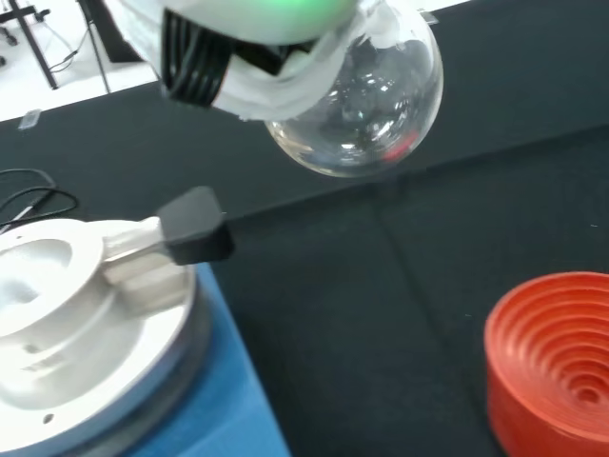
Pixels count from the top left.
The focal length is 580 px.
Determine whether the surface at column 466, row 86 is positioned at a distance of less than 1m from the camera. True or false?
=> True
distance from camera to the surface at column 481, row 375 (metres)?
=> Its depth is about 0.323m.
What depth does the camera see the surface at column 55, row 434 at (metres)?
=> 0.226m, roughly.
In this picture, how far from the camera is the surface at column 271, row 186 (metres)?
=> The camera is 0.502m from the surface at column 271, row 186.
Give the depth of the surface at column 37, row 14 relative to the camera. Report lengths in metres.
=> Somewhere near 2.618m.
the depth at the surface at column 267, row 431 (metres)?
=> Looks like 0.245m.
